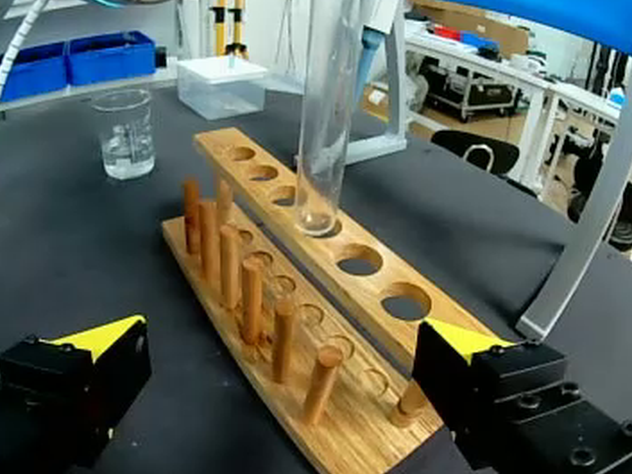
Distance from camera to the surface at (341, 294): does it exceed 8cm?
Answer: Yes
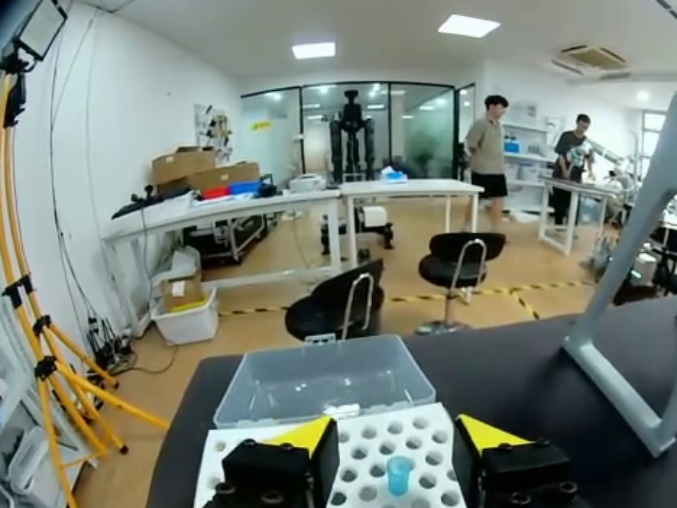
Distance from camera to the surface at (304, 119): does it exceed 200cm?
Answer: Yes
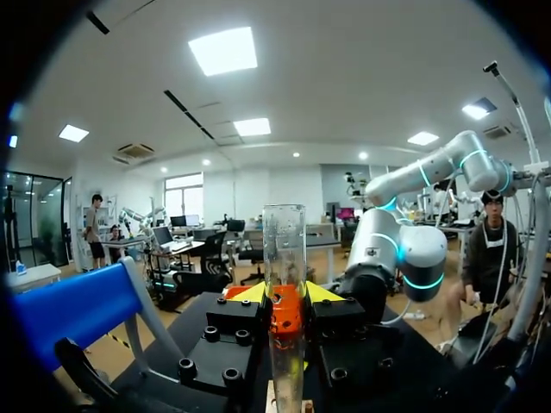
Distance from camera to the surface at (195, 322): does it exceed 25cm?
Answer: Yes
